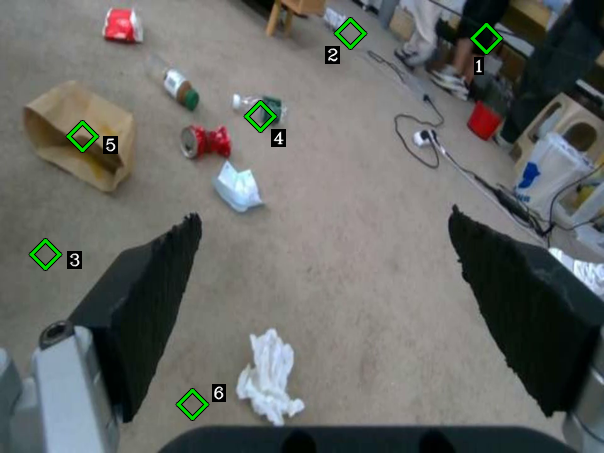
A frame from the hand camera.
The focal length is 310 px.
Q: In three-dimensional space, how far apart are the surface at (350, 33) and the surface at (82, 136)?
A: About 234.7 cm
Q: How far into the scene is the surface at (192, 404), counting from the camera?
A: About 42.4 cm
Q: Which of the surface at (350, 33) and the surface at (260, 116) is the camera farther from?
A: The surface at (350, 33)
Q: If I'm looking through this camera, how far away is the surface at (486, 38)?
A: About 278.5 cm
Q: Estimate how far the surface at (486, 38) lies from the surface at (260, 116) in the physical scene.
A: About 276.2 cm
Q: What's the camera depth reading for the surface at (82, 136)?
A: About 55.8 cm
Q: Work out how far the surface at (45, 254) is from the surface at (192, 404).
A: About 28.3 cm
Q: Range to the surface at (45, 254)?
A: About 45.8 cm
